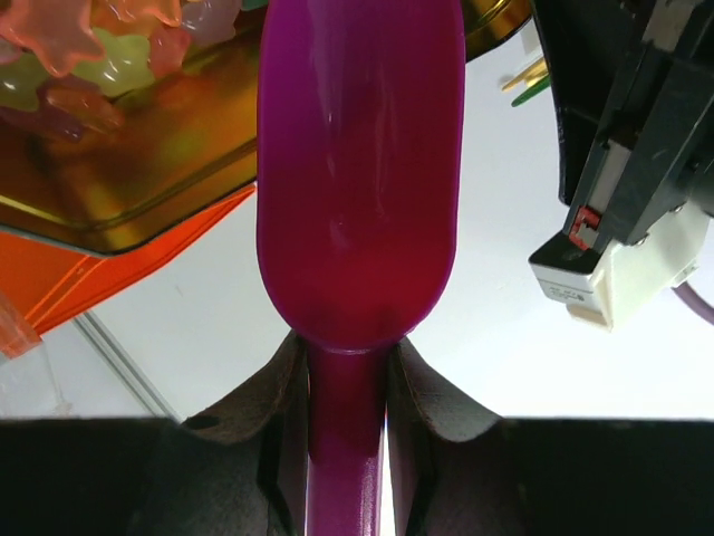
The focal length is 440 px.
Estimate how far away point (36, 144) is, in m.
0.125
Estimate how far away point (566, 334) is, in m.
0.630
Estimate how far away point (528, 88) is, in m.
0.375
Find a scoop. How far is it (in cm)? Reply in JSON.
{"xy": [360, 83], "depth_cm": 9.7}
